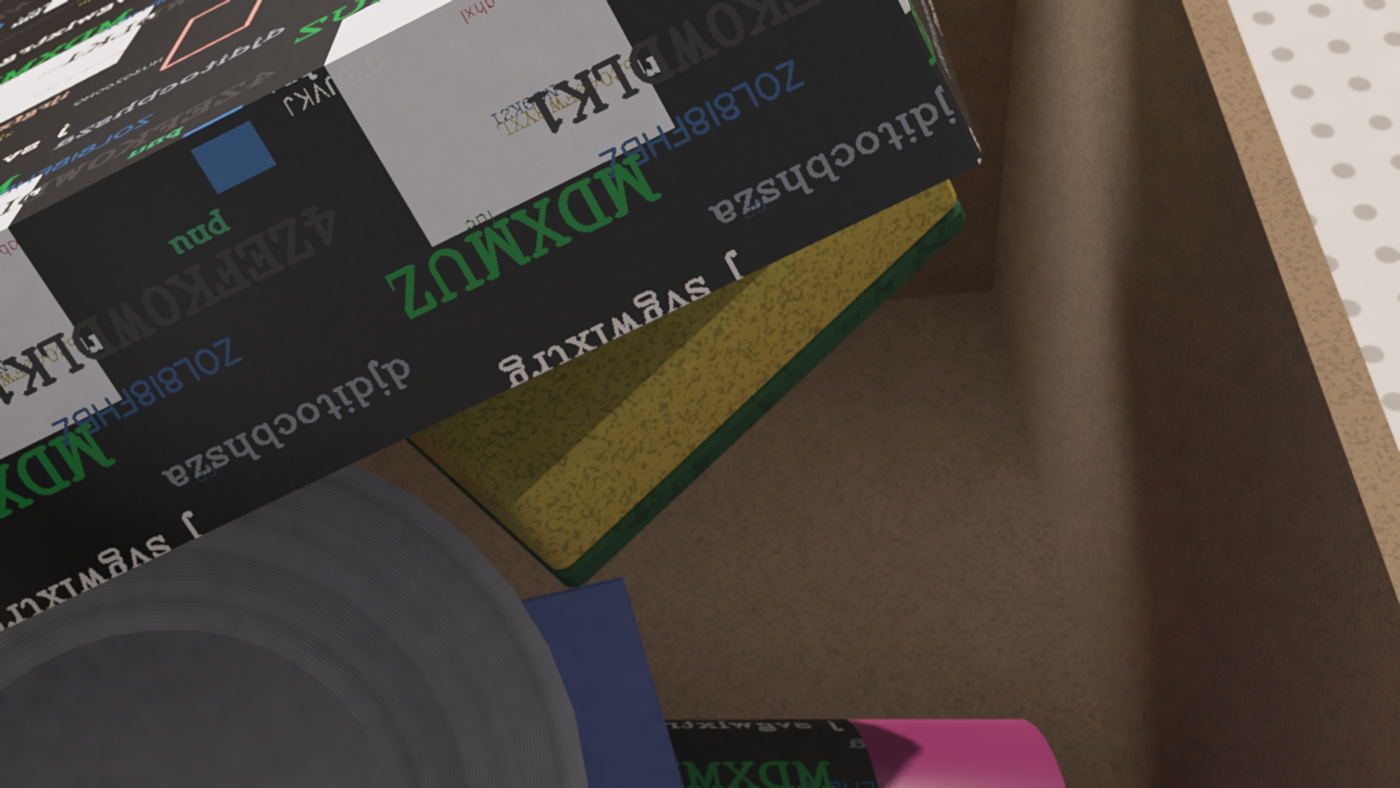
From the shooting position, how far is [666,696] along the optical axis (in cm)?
65.6

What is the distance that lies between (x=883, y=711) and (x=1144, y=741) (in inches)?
3.13

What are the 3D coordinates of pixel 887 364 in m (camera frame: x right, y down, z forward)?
(0.054, -0.008, 0.734)

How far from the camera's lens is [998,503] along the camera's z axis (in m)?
0.698

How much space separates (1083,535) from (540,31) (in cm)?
34.6

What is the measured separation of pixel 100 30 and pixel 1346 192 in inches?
55.42

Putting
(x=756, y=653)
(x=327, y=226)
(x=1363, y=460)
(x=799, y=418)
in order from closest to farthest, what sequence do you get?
1. (x=327, y=226)
2. (x=1363, y=460)
3. (x=756, y=653)
4. (x=799, y=418)

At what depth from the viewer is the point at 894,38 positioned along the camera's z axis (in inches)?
13.17

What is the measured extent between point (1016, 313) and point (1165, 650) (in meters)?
0.171

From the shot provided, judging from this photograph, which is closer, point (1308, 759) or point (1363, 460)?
point (1363, 460)

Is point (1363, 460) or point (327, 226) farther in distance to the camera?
point (1363, 460)

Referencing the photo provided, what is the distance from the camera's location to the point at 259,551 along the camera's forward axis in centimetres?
46.1

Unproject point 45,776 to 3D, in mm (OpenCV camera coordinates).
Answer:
(-114, 67, 446)

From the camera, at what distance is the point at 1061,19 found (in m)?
0.618

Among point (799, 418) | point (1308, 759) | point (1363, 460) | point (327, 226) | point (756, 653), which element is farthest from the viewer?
point (799, 418)

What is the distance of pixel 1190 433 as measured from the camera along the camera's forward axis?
1.721 ft

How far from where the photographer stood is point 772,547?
0.689 metres

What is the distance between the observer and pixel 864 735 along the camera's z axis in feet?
1.776

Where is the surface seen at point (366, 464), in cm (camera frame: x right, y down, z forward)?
(-9.3, 2.0, 71.3)

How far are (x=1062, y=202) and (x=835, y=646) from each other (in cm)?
12.9

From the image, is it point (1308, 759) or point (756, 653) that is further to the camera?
point (756, 653)

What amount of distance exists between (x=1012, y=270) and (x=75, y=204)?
0.411m

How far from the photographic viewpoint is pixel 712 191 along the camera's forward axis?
34.3 cm
